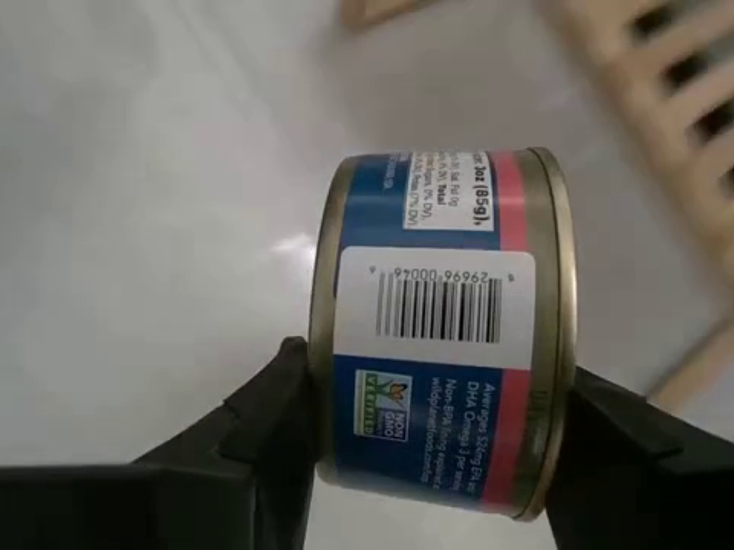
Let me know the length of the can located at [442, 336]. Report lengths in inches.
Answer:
Around 2.6 inches
